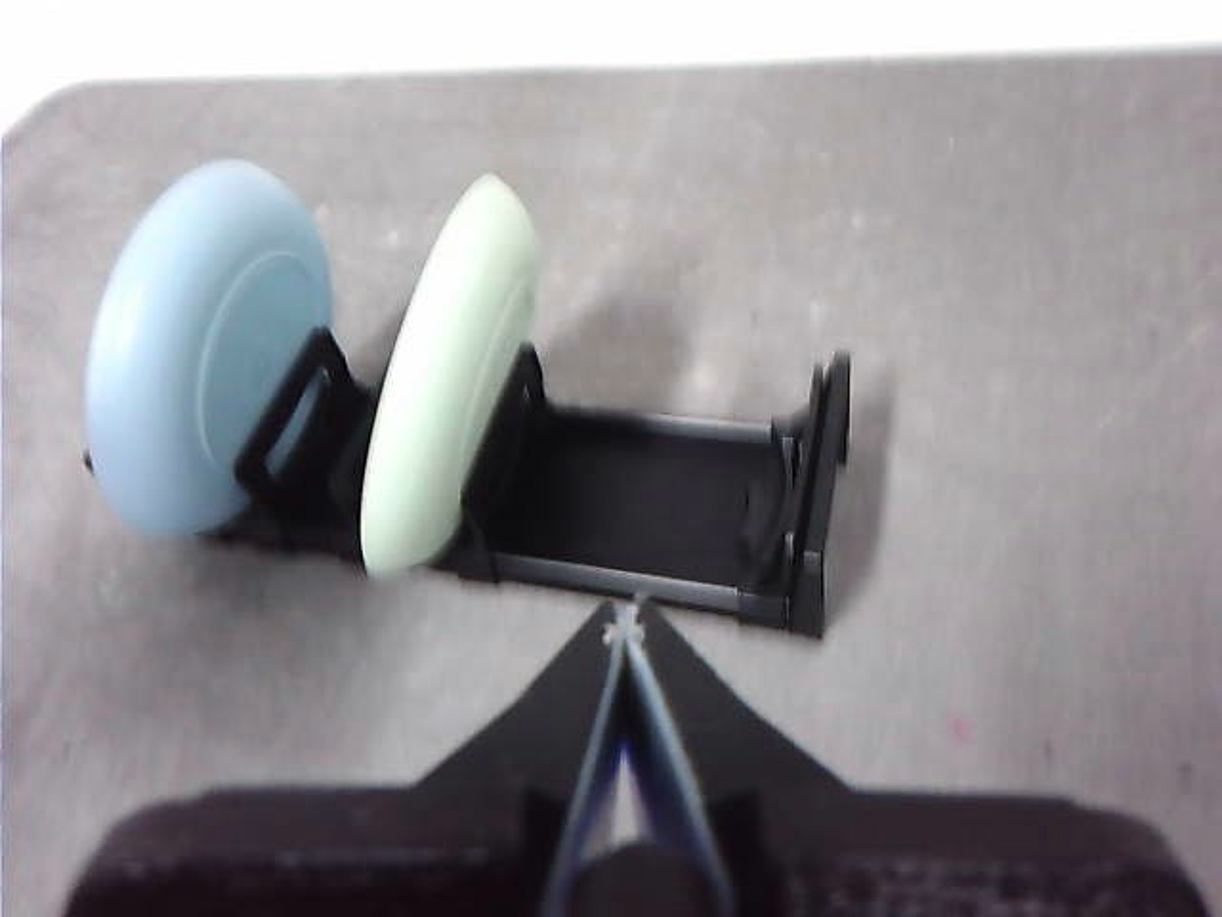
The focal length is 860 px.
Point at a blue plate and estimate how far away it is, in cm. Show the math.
Location: (218, 291)
Edges: (120, 516), (274, 179)
Size in pixels = sqrt((274 - 120)^2 + (516 - 179)^2) = 371 px
True size ≈ 18.2 cm
Distance from the camera = focal length * true size / size in pixels = 860 * 18.2 / 371 = 42.2 cm
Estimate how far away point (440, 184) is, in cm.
69.8
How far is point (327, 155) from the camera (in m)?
0.750
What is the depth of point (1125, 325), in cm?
49.9
